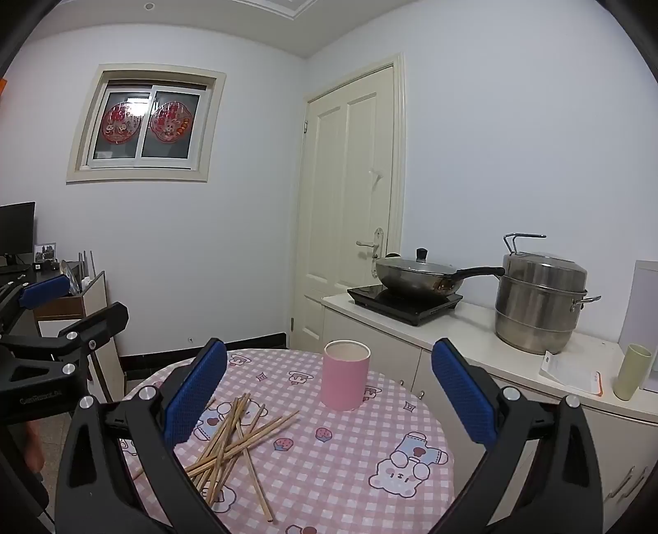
- point 318,447 depth: 0.30 metres
- measured distance point 188,173 to point 365,123: 1.12 metres
- point 296,162 distance from viewpoint: 1.81 metres
- proximity winner point 258,294 vs point 365,123: Point 365,123
- greater camera distance (point 245,182, point 188,173): Point 245,182
- distance between point 171,97 and point 296,162: 1.10 metres
